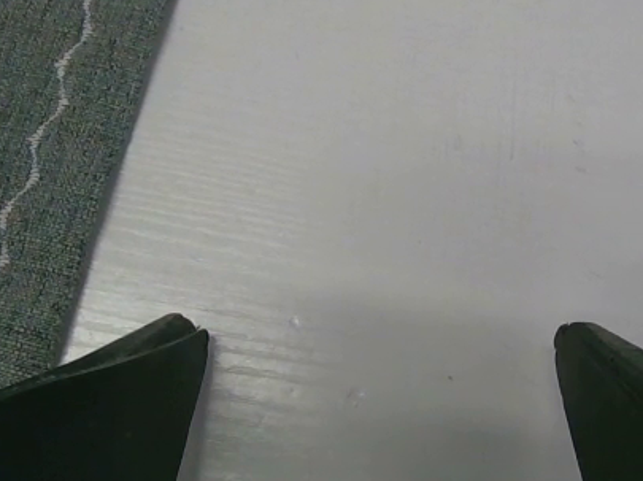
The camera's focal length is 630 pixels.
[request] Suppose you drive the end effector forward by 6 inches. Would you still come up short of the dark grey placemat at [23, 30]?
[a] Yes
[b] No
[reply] [b] No
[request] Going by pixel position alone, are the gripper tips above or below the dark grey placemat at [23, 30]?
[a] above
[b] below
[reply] [b] below
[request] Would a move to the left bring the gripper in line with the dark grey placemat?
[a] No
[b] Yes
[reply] [b] Yes
